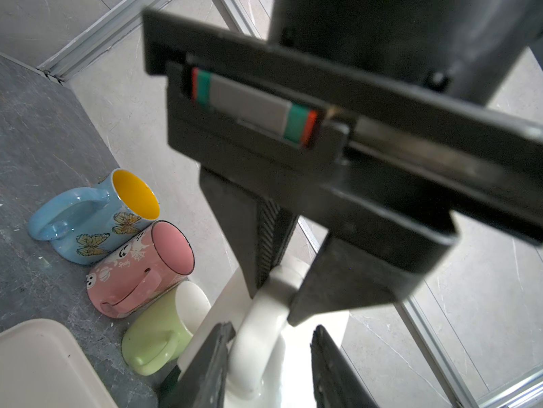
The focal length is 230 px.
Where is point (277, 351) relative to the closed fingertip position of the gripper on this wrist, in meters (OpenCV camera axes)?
(0.001, 0.013, 0.012)

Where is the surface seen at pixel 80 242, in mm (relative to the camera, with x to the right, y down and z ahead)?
(-243, 46, 292)

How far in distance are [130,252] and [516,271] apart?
822 millimetres

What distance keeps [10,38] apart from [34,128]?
24.1 cm

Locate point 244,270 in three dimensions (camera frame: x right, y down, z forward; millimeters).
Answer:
(-11, 25, 92)

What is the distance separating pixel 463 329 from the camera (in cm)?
55.5

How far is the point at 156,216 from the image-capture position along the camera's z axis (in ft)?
1.114

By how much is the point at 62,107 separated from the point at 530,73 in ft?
3.359

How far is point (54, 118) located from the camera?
0.423 m

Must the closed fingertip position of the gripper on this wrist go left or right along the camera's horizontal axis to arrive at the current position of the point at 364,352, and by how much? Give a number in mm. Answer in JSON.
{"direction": "right", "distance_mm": 233}

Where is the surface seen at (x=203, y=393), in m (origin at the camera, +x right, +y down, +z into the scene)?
(-0.018, 0.048, 0.062)

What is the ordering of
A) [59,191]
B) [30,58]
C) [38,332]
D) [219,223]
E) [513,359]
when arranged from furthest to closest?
[513,359]
[30,58]
[59,191]
[38,332]
[219,223]

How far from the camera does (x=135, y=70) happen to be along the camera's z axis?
1.850ft

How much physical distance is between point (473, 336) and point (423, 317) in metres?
0.140

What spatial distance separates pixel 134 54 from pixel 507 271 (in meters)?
1.037

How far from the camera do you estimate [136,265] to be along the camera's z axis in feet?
0.922

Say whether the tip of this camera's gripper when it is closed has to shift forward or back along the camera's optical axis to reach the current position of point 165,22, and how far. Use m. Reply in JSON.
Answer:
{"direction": "back", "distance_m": 0.043}

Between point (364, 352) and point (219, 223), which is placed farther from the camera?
point (364, 352)

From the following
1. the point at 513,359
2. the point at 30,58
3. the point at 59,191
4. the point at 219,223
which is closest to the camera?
the point at 219,223

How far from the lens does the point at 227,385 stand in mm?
94

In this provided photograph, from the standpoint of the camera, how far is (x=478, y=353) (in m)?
0.557

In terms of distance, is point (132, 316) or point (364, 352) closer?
point (132, 316)

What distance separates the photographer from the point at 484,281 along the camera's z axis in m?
0.551

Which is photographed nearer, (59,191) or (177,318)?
(177,318)

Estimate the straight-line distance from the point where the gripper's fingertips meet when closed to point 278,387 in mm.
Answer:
26

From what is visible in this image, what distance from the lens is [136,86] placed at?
565 mm
